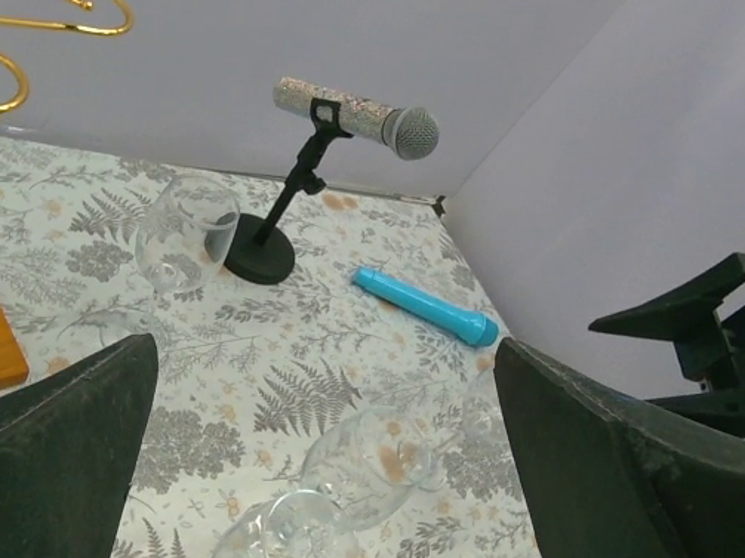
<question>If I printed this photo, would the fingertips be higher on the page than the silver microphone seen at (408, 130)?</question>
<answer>No.</answer>
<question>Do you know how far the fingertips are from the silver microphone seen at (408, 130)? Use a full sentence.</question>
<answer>The distance from the fingertips to the silver microphone seen at (408, 130) is 437mm.</answer>
